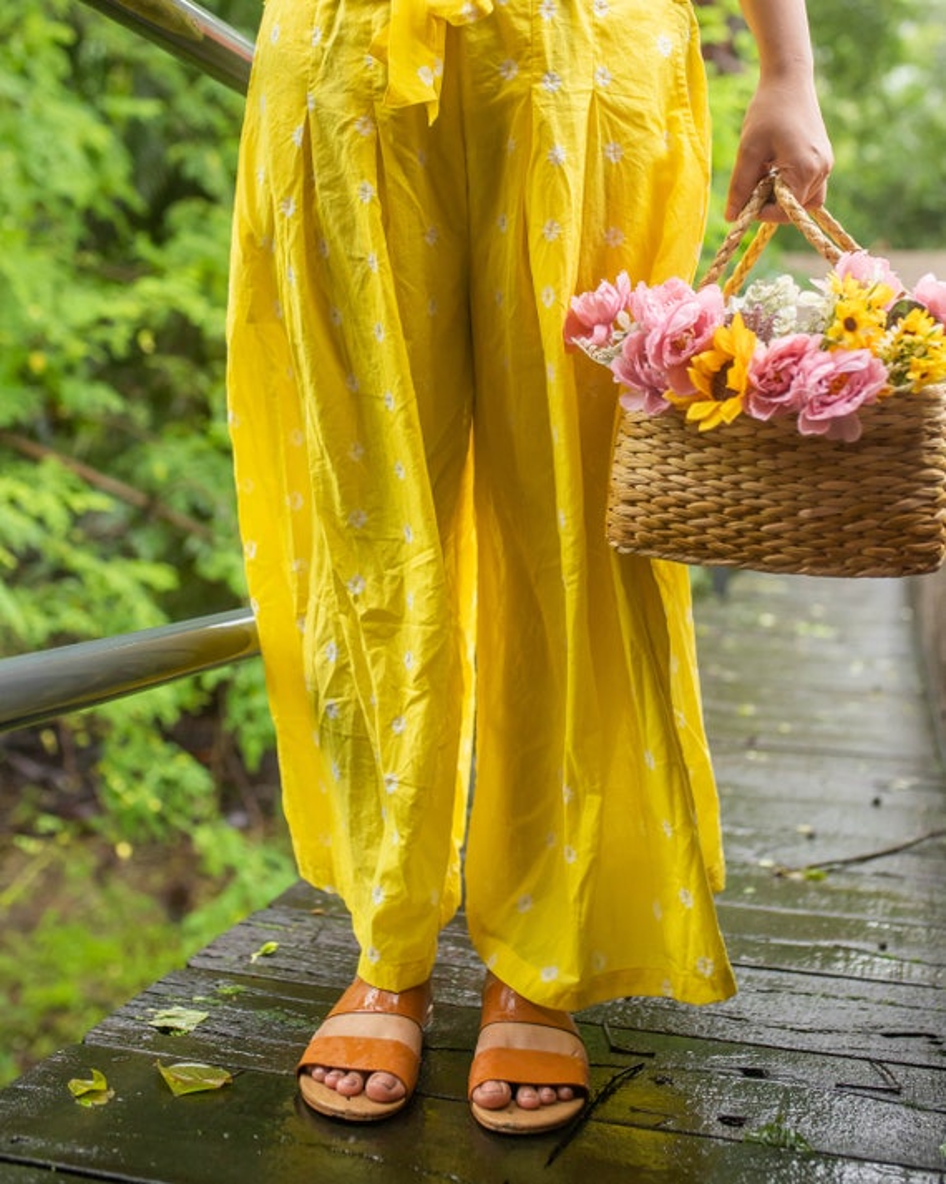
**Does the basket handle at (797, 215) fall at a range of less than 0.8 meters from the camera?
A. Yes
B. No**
B

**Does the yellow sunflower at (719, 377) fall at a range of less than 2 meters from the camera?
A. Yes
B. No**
A

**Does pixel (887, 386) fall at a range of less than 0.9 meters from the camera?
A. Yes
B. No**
B

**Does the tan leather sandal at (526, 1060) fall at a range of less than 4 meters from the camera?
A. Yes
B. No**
A

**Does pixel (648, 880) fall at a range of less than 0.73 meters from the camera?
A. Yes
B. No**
B

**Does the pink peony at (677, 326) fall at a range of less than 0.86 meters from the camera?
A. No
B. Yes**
A

